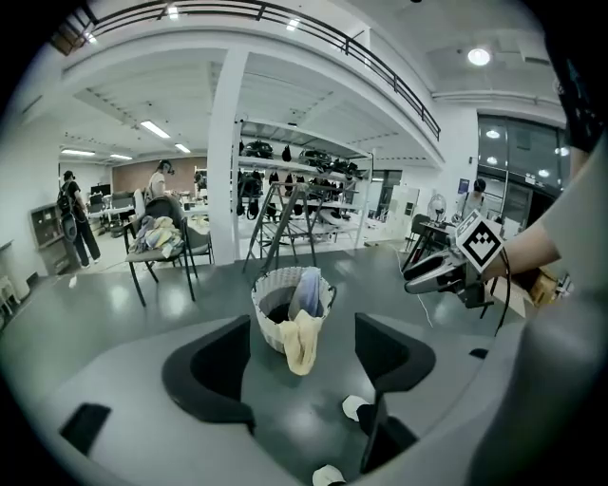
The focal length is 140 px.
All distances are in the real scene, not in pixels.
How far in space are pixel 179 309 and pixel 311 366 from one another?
3.397 ft

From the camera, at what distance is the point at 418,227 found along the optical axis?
2.541 m

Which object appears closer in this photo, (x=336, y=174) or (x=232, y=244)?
(x=232, y=244)

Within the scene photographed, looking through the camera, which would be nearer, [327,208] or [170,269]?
[170,269]

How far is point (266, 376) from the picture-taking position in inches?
22.74

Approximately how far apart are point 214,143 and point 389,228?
5.261 m

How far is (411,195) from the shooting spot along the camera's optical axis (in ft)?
12.475

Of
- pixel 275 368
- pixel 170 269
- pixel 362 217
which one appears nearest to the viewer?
pixel 275 368

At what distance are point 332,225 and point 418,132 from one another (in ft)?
9.312

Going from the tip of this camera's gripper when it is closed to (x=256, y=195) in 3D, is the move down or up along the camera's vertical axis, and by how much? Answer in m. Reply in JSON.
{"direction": "up", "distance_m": 0.593}

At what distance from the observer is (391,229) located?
453.1 cm

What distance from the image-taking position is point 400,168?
165.77 inches

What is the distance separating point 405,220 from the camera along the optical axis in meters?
4.116

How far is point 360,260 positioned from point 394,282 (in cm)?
59.7

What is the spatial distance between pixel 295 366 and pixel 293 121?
4098 millimetres

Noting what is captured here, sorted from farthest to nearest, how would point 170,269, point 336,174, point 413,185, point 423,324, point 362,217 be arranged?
point 413,185 → point 362,217 → point 336,174 → point 170,269 → point 423,324

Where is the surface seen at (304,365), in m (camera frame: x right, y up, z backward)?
(0.005, -0.489, -0.478)

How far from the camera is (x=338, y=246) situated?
2761 millimetres

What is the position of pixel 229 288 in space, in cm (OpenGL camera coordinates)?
(-66.0, -38.7, -117.6)

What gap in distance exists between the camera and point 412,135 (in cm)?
200.8

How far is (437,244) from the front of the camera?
2950 millimetres

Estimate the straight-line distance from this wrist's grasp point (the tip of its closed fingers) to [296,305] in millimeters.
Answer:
825

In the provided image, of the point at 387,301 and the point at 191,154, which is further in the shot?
the point at 191,154

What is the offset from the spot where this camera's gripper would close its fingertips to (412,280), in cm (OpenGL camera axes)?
(20.3, -1.5, -12.4)

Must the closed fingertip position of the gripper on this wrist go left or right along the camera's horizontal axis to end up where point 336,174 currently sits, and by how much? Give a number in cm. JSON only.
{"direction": "right", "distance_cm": 44.5}

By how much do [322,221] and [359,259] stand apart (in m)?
0.836

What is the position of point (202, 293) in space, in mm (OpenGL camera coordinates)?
(-859, -419, -1050)
